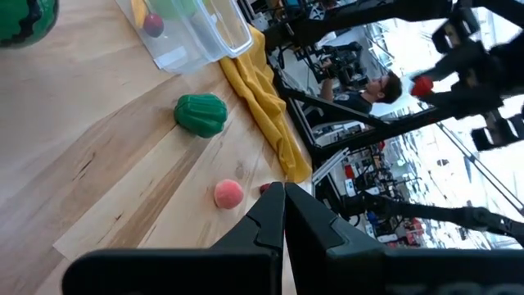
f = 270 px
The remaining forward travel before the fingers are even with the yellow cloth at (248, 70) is 43.2 centimetres.
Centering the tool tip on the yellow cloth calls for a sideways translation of 4.2 centimetres left.
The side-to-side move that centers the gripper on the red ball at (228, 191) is 5.2 centimetres left.
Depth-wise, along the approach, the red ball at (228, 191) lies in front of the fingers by 17.0 centimetres.
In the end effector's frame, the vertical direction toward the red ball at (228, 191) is down.
